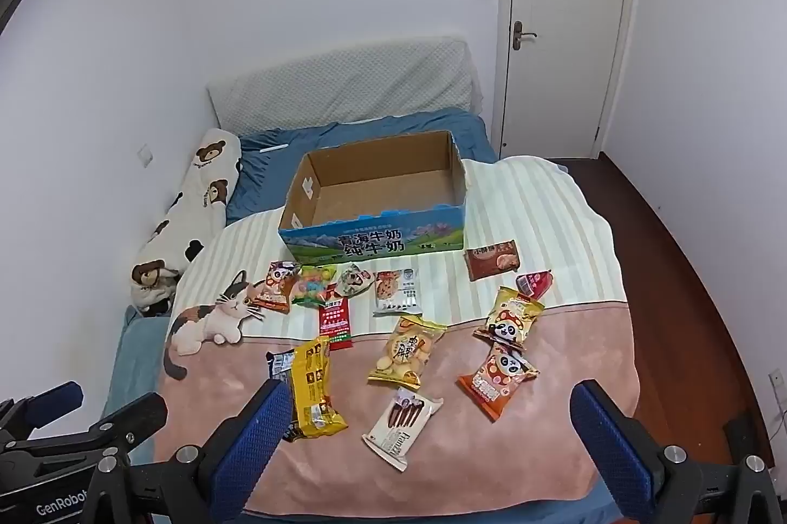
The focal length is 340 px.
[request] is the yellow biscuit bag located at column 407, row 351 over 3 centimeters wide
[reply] Yes
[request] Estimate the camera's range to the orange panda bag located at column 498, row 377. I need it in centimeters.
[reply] 48 centimeters
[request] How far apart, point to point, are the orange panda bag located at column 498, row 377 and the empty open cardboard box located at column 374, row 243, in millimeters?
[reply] 315 millimeters
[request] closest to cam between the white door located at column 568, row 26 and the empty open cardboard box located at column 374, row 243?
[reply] The empty open cardboard box
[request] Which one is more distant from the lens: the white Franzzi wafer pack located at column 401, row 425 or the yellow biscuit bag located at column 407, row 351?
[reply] The yellow biscuit bag
